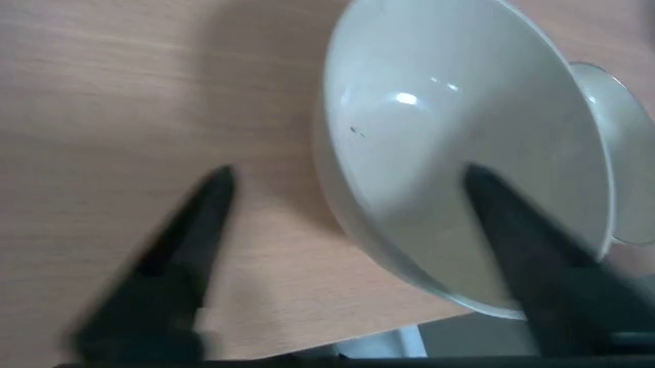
Prompt: Give me the depth of point (573,60).
Response: 268 mm.

Prompt: For point (606,95) and point (467,111), whose distance to the camera is larger?
Response: Point (606,95).

Prompt: Say the depth of point (444,112).
Response: 184 mm.

Prompt: From this vantage point, how far off is point (461,162)?
Response: 184 mm.

Prompt: Depth estimate for point (449,159), please.
Response: 184 mm.

Prompt: Could you work out the distance between point (606,95) and point (573,60)?
Response: 39 mm.

Prompt: how far between point (467,111) and point (449,159)
Response: 28 mm.

